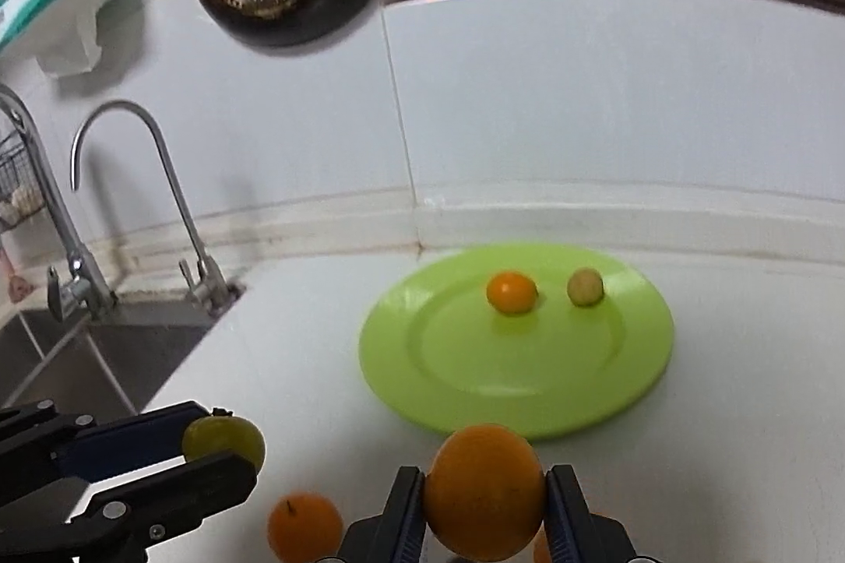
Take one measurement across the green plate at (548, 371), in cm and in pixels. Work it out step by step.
Actual size ≈ 21.4 cm
Opposite edges: (360, 341), (672, 341)
Size in pixels = 672 - 360 = 312 px
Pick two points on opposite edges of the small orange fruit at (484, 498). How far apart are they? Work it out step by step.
Actual size ≈ 3.2 cm
Opposite edges: (461, 555), (512, 431)
Size in pixels = sqrt((512 - 461)^2 + (555 - 431)^2) = 134 px
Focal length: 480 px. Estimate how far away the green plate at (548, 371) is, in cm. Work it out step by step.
Depth = focal length * actual size / size in pixels = 480 * 21.4 / 312 = 32.9 cm
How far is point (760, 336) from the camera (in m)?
0.317
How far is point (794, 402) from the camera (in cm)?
26.3
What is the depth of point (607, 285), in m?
0.359
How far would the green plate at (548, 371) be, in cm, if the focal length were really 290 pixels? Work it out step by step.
Depth = focal length * actual size / size in pixels = 290 * 21.4 / 312 = 19.9 cm
